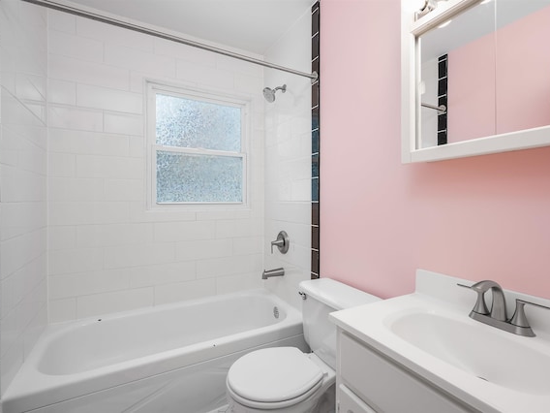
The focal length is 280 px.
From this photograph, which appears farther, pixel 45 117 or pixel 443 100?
pixel 45 117

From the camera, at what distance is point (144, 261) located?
211cm

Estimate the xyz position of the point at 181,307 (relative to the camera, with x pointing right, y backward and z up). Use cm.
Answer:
(-73, -219, -79)

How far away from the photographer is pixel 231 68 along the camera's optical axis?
2386 mm

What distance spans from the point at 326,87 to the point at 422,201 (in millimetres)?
974

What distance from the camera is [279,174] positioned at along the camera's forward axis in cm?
229

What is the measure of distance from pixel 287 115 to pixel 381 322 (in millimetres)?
1702

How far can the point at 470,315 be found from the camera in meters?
0.92

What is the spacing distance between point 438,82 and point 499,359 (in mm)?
958

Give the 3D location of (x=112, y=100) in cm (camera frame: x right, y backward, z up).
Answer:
(-115, -199, 75)

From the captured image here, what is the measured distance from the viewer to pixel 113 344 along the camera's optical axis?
195cm

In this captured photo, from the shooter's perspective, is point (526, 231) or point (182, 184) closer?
point (526, 231)

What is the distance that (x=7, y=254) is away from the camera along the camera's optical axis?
121 centimetres

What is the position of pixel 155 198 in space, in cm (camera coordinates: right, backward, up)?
(-92, -217, 6)

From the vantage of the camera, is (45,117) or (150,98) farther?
(150,98)

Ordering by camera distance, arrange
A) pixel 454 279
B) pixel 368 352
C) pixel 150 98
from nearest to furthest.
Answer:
pixel 368 352 < pixel 454 279 < pixel 150 98

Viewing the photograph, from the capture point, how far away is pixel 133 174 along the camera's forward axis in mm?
2064

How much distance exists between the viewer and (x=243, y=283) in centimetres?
248

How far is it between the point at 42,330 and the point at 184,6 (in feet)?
7.39

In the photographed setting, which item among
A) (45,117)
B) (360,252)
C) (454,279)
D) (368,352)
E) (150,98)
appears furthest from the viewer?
(150,98)

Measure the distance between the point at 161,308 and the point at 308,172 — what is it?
1504mm

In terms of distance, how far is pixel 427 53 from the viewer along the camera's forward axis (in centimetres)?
108

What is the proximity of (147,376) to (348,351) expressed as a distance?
1.05m
